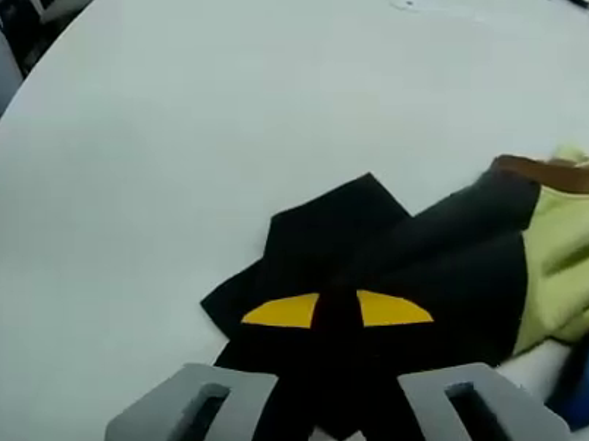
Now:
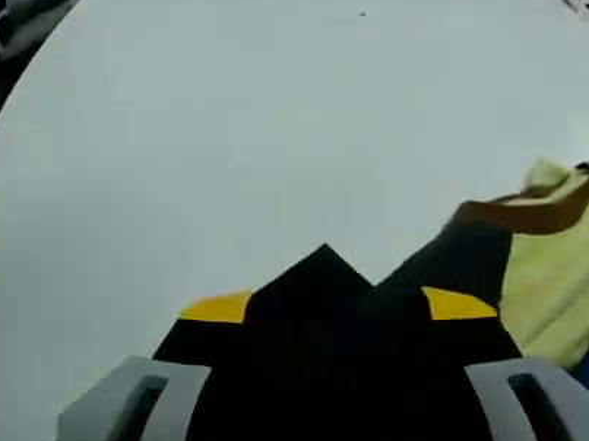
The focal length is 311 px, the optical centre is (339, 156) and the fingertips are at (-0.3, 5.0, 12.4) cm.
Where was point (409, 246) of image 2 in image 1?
[445, 190]
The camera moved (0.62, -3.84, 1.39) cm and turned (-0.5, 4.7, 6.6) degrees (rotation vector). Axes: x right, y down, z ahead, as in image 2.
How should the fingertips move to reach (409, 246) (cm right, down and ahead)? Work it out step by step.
Same point in image 1: (445, 190)
Lens distortion: small
Corrected for the turn = (445, 190) rotated by (0.5, -4.7, -6.6) degrees = (420, 176)
Disparity in y = 176 - 246 = -70 px
Pixels from centre = 176 - 156 = 20 px
Depth = (focal length × move down - pixels from centre × move ahead) / disparity = (311 × (-3.84) - 20 × 1.39) / (-70) = (-1194.24 - 27.8) / (-70) = -1222.04 / (-70) = 17.5 cm
Right of the camera ≈ 4.1 cm
Down from the camera ≈ 5.3 cm
Offset = (right, down, depth) - fingertips = (4.1, 5.3, 17.5) - (-0.3, 5.0, 12.4) = (4.4, 0.3, 5.1) cm
Between the fingers? no
